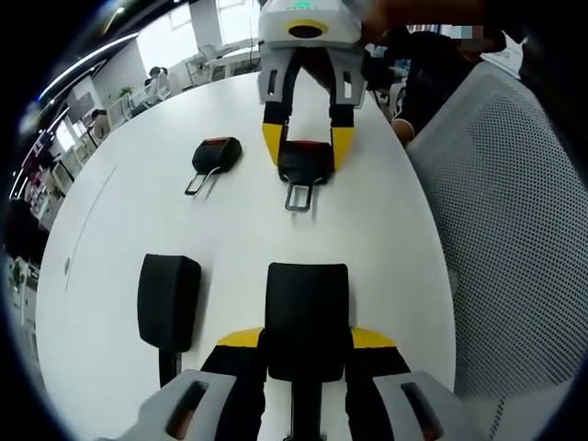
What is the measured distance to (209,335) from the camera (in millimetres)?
129

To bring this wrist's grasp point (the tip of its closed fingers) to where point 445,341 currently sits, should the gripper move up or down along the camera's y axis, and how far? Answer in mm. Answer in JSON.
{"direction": "down", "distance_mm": 35}

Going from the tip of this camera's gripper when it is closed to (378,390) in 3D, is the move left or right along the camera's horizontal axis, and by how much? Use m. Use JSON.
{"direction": "right", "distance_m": 0.022}

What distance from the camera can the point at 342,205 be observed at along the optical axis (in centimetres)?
18.3

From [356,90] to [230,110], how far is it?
26.8cm

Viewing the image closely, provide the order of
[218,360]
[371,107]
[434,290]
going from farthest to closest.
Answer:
[371,107], [434,290], [218,360]

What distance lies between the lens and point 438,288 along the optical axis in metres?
0.139

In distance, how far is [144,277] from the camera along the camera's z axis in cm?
12.0

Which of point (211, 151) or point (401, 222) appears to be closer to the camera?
point (401, 222)

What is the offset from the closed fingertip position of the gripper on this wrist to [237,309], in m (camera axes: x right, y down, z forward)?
(-0.055, 0.001, 0.025)

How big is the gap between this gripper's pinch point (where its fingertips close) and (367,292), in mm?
57

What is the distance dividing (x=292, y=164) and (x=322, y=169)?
0.100 ft

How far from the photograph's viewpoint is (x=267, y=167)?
0.693 feet

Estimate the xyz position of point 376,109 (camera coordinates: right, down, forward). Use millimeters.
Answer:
(133, -224, 283)

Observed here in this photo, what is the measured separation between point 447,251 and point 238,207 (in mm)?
222

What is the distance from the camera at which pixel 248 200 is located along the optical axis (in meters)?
0.189

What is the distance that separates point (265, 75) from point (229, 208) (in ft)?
0.465

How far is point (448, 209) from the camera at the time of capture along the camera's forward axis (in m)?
0.168

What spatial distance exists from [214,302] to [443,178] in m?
0.265

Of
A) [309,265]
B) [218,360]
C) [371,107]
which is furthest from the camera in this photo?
[371,107]

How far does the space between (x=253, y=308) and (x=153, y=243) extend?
13.8cm

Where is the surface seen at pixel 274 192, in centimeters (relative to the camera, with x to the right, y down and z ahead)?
(-2.9, -4.1, 19.3)

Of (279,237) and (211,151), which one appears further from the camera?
(211,151)

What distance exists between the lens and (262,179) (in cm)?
20.2

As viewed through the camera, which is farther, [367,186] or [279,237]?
[367,186]

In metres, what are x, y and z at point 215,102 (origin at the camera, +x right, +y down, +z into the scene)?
(-0.199, -0.298, 0.338)

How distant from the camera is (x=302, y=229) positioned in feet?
0.564
